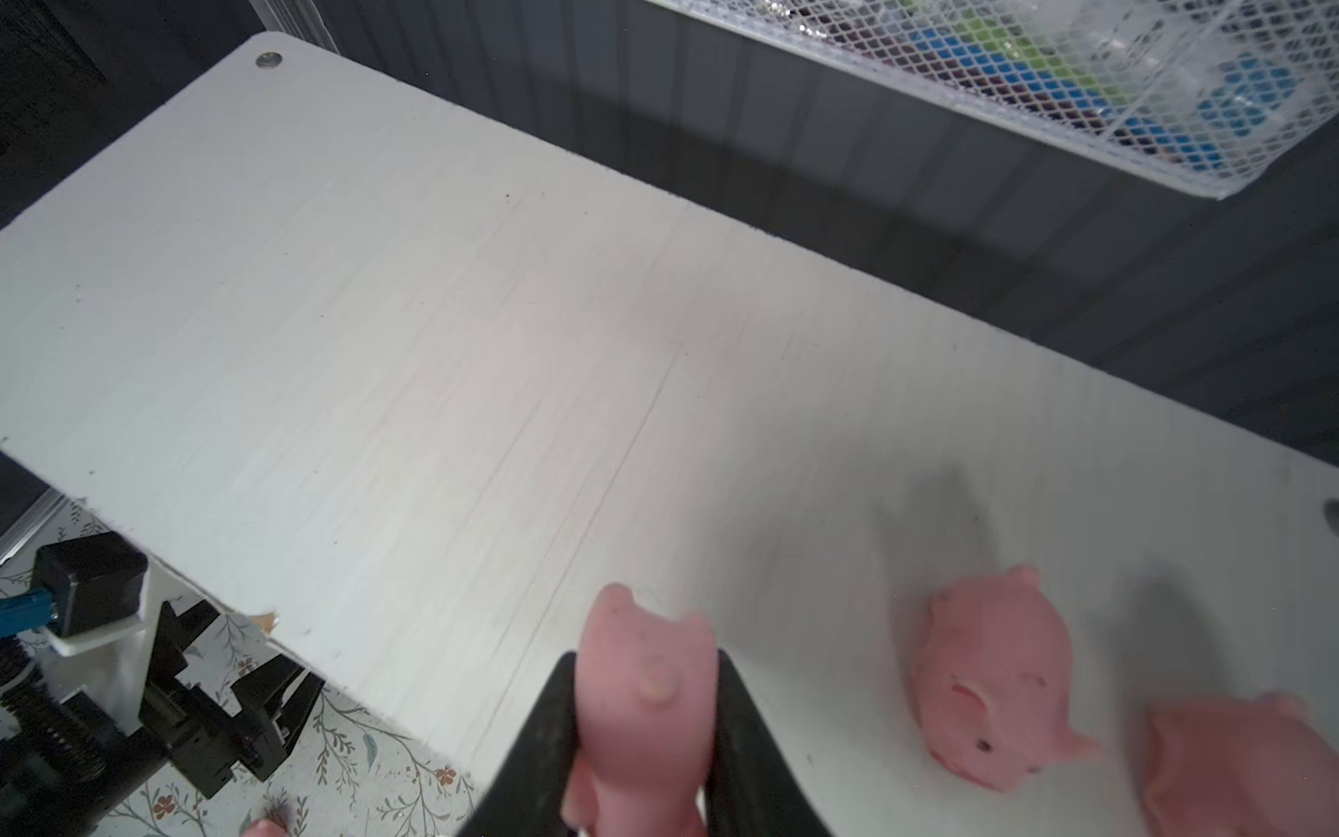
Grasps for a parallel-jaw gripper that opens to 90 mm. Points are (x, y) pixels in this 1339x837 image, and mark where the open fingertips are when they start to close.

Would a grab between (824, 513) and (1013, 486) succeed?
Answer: No

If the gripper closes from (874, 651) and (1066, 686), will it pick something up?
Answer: Yes

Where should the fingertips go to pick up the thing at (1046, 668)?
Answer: [[849, 640], [1099, 710]]

